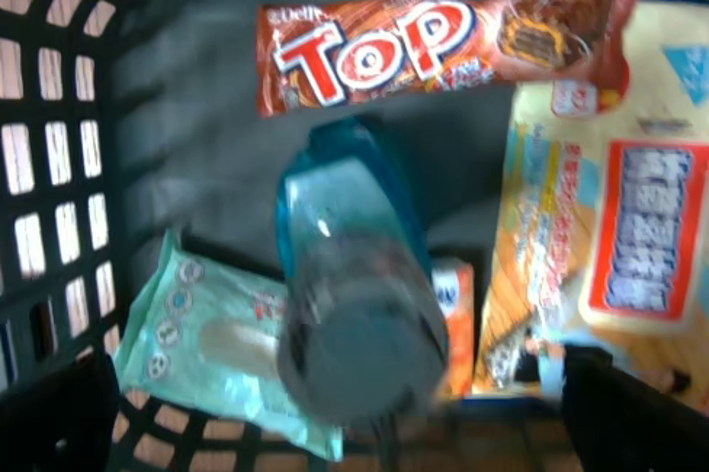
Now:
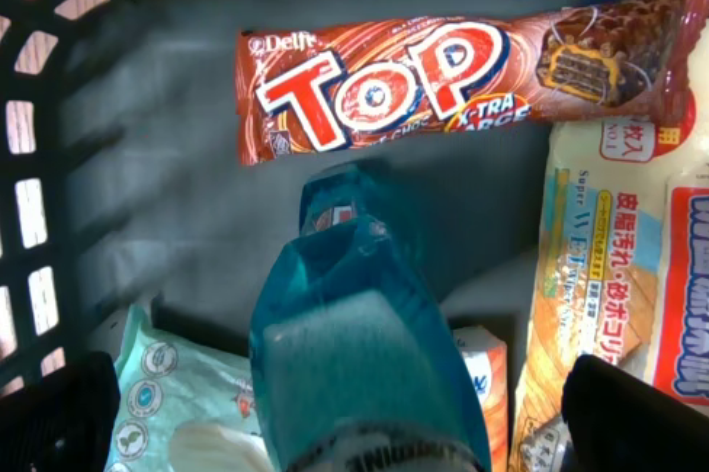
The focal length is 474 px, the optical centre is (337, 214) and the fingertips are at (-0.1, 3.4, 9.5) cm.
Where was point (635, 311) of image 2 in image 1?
[576, 239]
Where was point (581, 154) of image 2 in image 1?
[537, 111]
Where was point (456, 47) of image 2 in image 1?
[434, 20]
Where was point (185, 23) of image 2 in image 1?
out of view
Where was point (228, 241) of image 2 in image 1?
[247, 183]
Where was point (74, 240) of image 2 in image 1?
[121, 175]
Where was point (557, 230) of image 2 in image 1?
[516, 174]
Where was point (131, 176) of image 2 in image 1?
[168, 124]
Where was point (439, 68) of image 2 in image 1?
[421, 38]
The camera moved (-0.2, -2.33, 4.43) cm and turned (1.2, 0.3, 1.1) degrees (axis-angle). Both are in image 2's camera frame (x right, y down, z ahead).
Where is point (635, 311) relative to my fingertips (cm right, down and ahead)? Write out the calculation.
Same point in image 1: (576, 239)
Lens distortion: small
Corrected for the turn = (576, 239) rotated by (-1.2, -0.3, -1.1) degrees = (574, 244)
Parallax in y = 244 - 311 = -67 px
Pixels from centre = 244 - 214 = 30 px
Depth = (focal length · move down - pixels from centre · move ahead) / parallax = (474 · (-2.33) - 30 · 4.43) / (-67) = (-1104.42 - 132.9) / (-67) = -1237.32 / (-67) = 18.5 cm
Right of the camera = (x - centre x) · depth / focal length = (635 - 337) · 18.5 / 474 = 11.6 cm
Down from the camera = (y - centre y) · depth / focal length = (311 - 214) · 18.5 / 474 = 3.8 cm
Offset = (right, down, depth) - fingertips = (11.6, 3.8, 18.5) - (-0.1, 3.4, 9.5) = (11.7, 0.4, 9.0) cm
Is that point where the fingertips would close? no
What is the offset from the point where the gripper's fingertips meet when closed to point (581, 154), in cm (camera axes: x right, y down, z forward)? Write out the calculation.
Same point in image 1: (537, 111)
Lens distortion: small
Corrected for the turn = (537, 111) rotated by (-1.2, -0.3, -1.1) degrees = (531, 118)
Parallax in x = 531 - 581 = -50 px
Pixels from centre = 531 - 337 = 194 px
Depth = (focal length · move right - pixels from centre · move ahead) / parallax = (474 · (-0.2) - 194 · 4.43) / (-50) = (-94.8 - 859.42) / (-50) = -954.22 / (-50) = 19.1 cm
Right of the camera = (x - centre x) · depth / focal length = (581 - 337) · 19.1 / 474 = 9.8 cm
Down from the camera = (y - centre y) · depth / focal length = (154 - 214) · 19.1 / 474 = -2.4 cm
Offset = (right, down, depth) - fingertips = (9.8, -2.4, 19.1) - (-0.1, 3.4, 9.5) = (9.9, -5.8, 9.6) cm
Is that point where the fingertips would close? no
